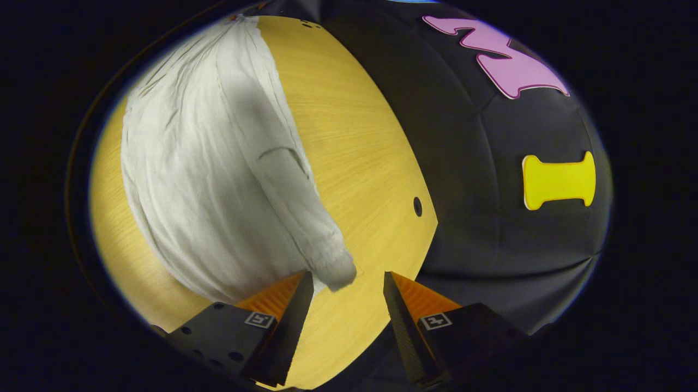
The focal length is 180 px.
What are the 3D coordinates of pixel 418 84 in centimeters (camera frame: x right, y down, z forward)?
(19.6, -37.9, 36.9)

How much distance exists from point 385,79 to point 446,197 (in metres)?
0.494

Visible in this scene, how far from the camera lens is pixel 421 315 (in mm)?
73

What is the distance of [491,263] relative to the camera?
41.3 centimetres

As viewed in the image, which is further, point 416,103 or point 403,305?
point 416,103

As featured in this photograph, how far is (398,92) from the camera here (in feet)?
1.421

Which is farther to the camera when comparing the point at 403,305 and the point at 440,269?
the point at 440,269

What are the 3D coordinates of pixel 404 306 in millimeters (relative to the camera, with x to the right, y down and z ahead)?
(34, 76, 87)

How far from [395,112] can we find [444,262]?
61.7cm

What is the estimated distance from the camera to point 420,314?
0.244 ft

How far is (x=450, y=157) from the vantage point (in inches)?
17.85

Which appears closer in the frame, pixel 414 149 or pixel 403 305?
pixel 403 305

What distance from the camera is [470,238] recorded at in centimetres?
49.8

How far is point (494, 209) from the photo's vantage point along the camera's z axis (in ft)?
1.355

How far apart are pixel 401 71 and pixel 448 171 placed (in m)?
0.388

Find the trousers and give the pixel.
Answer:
[207,163]

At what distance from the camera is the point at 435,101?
0.374 m

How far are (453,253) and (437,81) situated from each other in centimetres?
63.2
